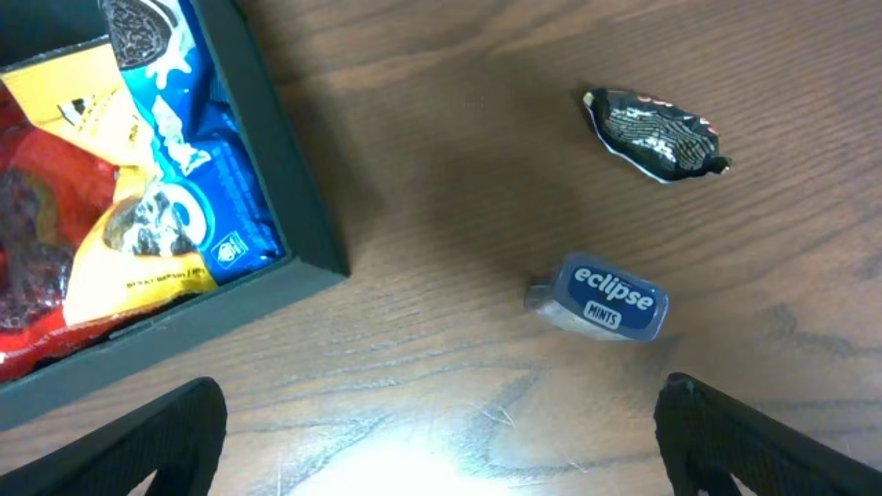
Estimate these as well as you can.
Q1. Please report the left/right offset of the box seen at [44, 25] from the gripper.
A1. 20.1 cm to the left.

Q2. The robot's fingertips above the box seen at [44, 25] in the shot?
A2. No.

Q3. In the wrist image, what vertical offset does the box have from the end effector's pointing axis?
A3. 7.9 cm up relative to the gripper axis.

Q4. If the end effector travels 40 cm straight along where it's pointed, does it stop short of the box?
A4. no

